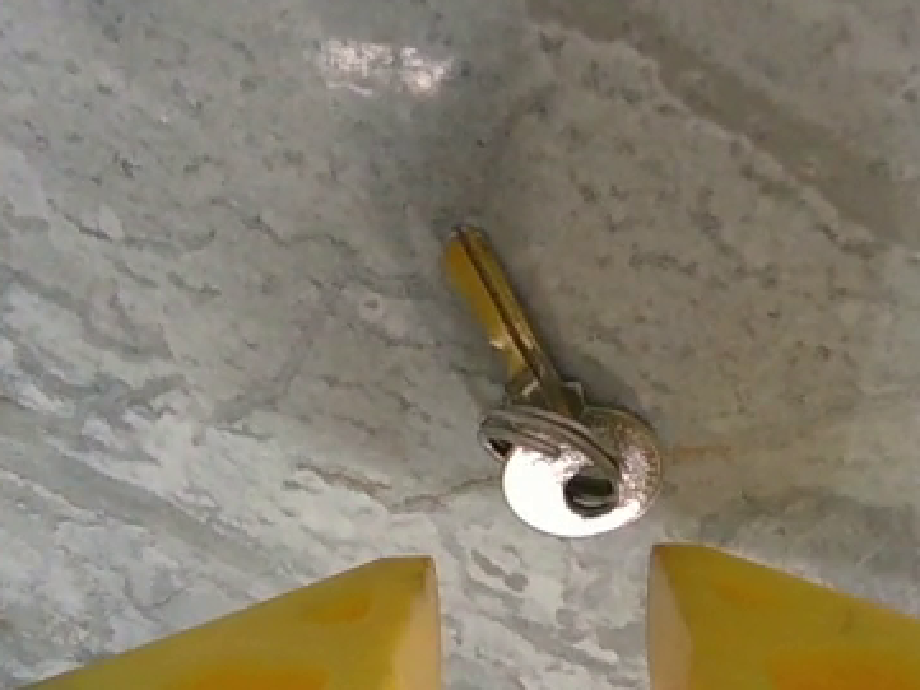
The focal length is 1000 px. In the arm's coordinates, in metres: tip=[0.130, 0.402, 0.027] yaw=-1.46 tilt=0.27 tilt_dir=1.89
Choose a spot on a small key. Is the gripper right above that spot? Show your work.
Small key: pixel (559, 421)
Spot straight below the gripper: (566, 538)
Gap right in the picture ≈ 0.000 m
Gap up in the picture ≈ 0.015 m
Picture right, in the arm's axes = (cos(yaw), sin(yaw)) = (cos(-1.46), sin(-1.46)) = (0.111, -0.994)
Picture up, in the arm's axes = (-sin(yaw), cos(yaw)) = (0.994, 0.111)
Move = gap right × picture right + gap up × picture up = 0.000 × (0.111, -0.994) + 0.015 × (0.994, 0.111) = (0.015, 0.002) m
Target = tip + move = (0.130, 0.402) + (0.015, 0.002) = (0.145, 0.404) m
Length of the move = √(0.015² + 0.002²) = 0.015 m
Lined up (within 0.02 m)? 0.015 < 0.02, so yes
